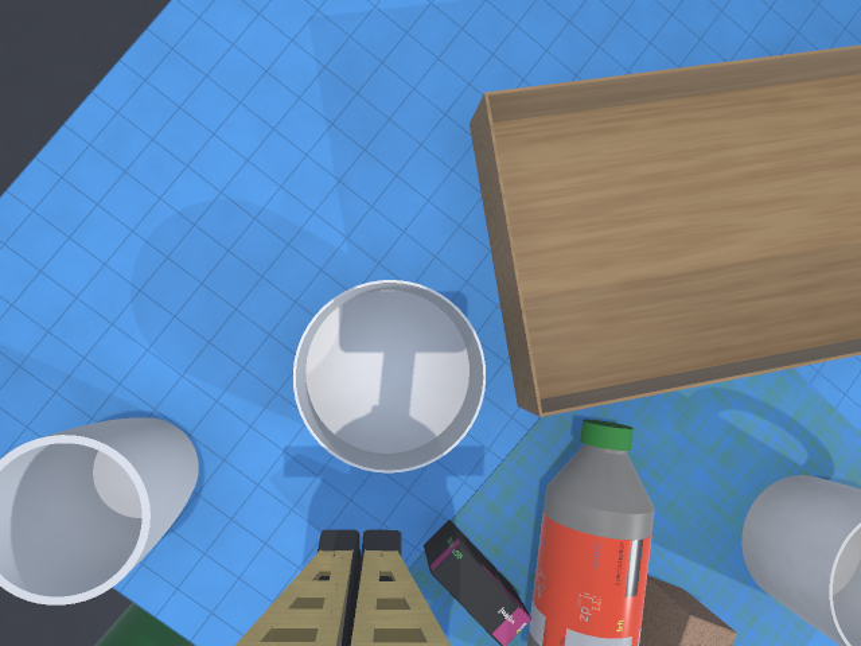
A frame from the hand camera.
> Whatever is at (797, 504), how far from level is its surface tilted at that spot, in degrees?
88 deg
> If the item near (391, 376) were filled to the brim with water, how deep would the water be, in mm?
38 mm
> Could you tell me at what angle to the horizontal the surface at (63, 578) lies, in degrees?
89 deg
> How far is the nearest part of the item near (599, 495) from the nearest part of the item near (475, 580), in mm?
5 mm
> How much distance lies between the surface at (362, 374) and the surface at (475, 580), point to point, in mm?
138 mm
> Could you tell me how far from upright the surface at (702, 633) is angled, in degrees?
90 deg
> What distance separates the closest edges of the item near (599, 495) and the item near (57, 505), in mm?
208 mm
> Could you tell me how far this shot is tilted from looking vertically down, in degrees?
6 deg
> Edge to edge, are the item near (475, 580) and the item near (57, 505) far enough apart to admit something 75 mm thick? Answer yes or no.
yes
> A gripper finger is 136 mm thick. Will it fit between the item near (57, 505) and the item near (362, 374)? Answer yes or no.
no
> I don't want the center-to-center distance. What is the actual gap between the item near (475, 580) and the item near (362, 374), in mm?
49 mm
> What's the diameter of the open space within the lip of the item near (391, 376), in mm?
106 mm
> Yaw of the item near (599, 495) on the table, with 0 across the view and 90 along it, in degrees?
83 deg
